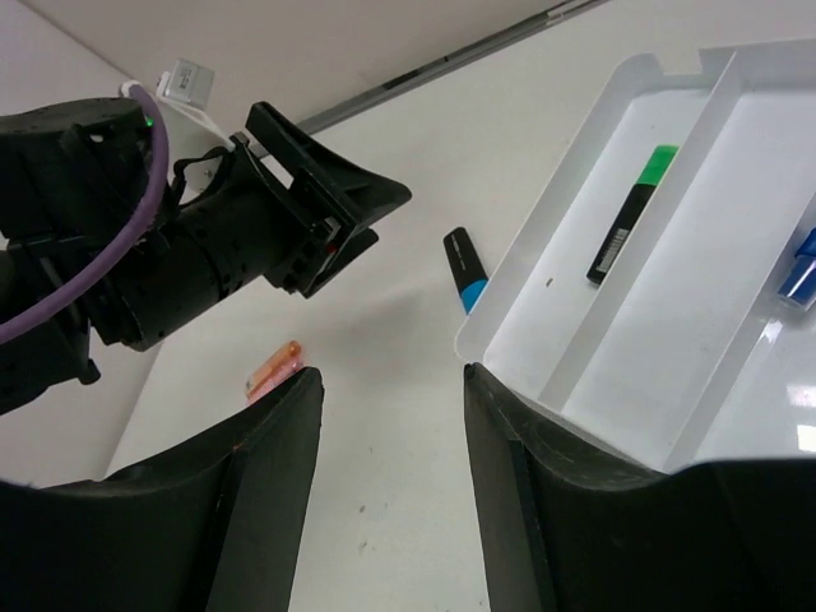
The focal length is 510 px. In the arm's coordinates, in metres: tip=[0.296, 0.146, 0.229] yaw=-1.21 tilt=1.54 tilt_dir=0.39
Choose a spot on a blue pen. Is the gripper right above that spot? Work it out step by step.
Blue pen: pixel (466, 267)
Where the gripper would land: (631, 517)
Offset right in the picture: about -0.074 m
Offset up in the picture: about 0.207 m
Picture right, in the arm's axes = (cos(yaw), sin(yaw)) = (cos(-1.21), sin(-1.21)) = (0.353, -0.936)
Picture up, in the arm's axes = (-sin(yaw), cos(yaw)) = (0.936, 0.353)
Move = offset right * picture right + offset up * picture up = -0.074 * (0.353, -0.936) + 0.207 * (0.936, 0.353) = (0.168, 0.142) m
Target = tip + move = (0.296, 0.146) + (0.168, 0.142) = (0.464, 0.288) m
Length of the move = sqrt(0.168^2 + 0.142^2) = 0.220 m
Lined up (within 0.02 m)? 0.220 >= 0.02, so no
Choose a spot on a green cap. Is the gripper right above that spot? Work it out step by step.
Green cap: pixel (664, 153)
Where the gripper would land: (631, 517)
Offset right in the picture: about 0.092 m
Offset up in the picture: about 0.214 m
Picture right, in the arm's axes = (cos(yaw), sin(yaw)) = (cos(-1.21), sin(-1.21)) = (0.353, -0.936)
Picture up, in the arm's axes = (-sin(yaw), cos(yaw)) = (0.936, 0.353)
Move = offset right * picture right + offset up * picture up = 0.092 * (0.353, -0.936) + 0.214 * (0.936, 0.353) = (0.233, -0.011) m
Target = tip + move = (0.296, 0.146) + (0.233, -0.011) = (0.529, 0.135) m
Length of the move = sqrt(0.233^2 + (-0.011)^2) = 0.233 m
Lined up (within 0.02 m)? 0.233 >= 0.02, so no
